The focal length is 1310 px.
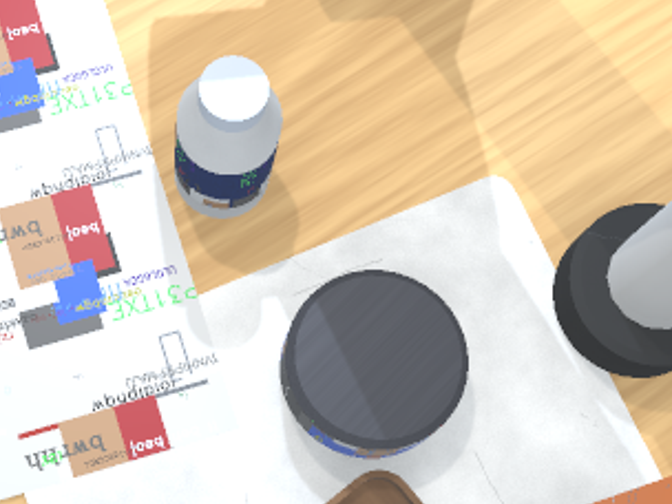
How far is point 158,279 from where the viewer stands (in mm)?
636

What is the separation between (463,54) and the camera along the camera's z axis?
2.286 feet

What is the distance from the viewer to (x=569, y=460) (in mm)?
637

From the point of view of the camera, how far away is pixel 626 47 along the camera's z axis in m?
0.710
